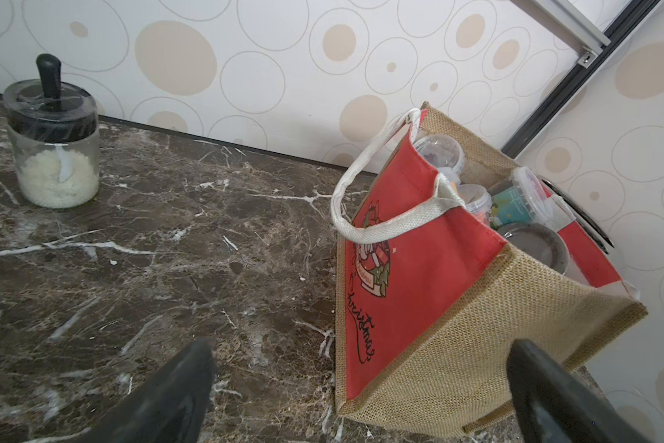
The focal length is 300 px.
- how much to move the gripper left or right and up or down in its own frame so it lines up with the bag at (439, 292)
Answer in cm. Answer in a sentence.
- Shift 6.7 cm to the right and 10.1 cm down.
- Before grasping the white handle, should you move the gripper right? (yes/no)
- Yes.
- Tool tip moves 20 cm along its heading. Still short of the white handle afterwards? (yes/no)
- No.
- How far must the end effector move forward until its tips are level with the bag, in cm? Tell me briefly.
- Close to 12.6 cm.
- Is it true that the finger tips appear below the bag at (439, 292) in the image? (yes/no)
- Yes.
